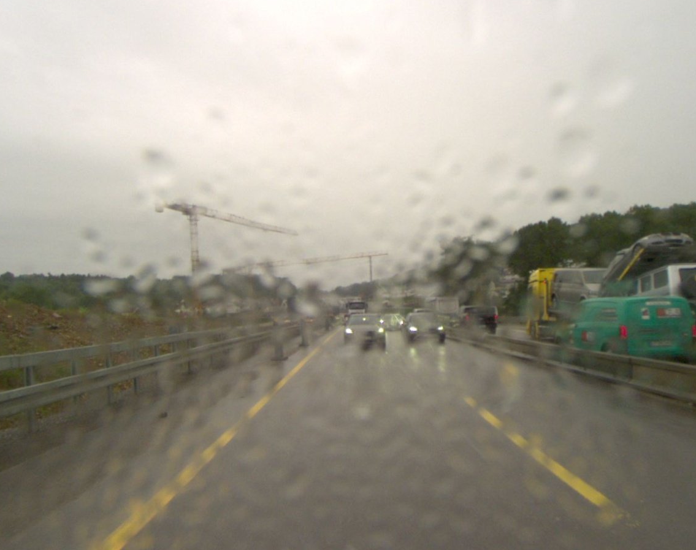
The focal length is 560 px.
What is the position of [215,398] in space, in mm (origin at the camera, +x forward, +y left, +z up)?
(11388, 2728, -2558)

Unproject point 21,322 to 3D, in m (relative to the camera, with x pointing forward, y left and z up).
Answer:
(19.94, 11.67, -1.74)

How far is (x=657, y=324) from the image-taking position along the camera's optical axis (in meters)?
12.3

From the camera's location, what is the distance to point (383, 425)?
8.03 meters

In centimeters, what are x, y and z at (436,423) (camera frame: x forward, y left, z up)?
(825, -135, -224)

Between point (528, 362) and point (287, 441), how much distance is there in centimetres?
1147

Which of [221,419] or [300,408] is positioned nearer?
[221,419]

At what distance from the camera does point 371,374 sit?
14.3m

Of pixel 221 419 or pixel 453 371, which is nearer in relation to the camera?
pixel 221 419

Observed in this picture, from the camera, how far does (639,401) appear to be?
988 centimetres

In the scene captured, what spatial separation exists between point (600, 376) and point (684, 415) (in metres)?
3.66

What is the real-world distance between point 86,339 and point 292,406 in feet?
52.2

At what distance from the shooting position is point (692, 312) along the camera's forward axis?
12.3 m

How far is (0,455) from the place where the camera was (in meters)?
7.05

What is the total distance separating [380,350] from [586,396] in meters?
13.4

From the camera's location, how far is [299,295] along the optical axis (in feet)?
158

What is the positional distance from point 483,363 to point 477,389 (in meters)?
5.25

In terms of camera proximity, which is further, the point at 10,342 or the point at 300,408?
the point at 10,342

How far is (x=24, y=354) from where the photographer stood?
17.0 meters

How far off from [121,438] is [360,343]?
16.4 meters

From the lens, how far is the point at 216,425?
334 inches

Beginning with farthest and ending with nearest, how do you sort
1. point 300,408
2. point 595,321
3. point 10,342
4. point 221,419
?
point 10,342 → point 595,321 → point 300,408 → point 221,419

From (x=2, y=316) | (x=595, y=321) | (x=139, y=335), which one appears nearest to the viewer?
(x=595, y=321)
